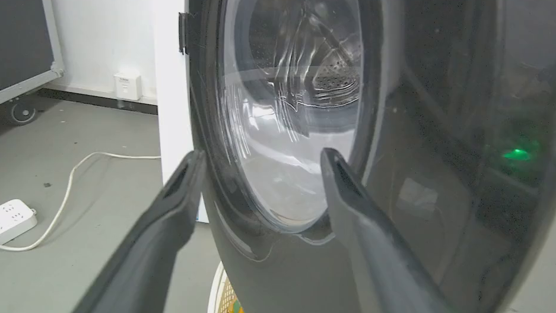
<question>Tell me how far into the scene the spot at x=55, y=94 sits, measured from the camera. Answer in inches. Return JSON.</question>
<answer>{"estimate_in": 46.4}</answer>
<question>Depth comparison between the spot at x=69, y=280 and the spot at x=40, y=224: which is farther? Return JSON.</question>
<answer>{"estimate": "spot at x=40, y=224"}</answer>
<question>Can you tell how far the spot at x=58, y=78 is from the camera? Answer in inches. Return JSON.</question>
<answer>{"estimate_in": 40.9}</answer>
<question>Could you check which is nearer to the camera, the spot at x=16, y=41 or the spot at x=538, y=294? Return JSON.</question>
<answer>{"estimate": "spot at x=538, y=294"}</answer>
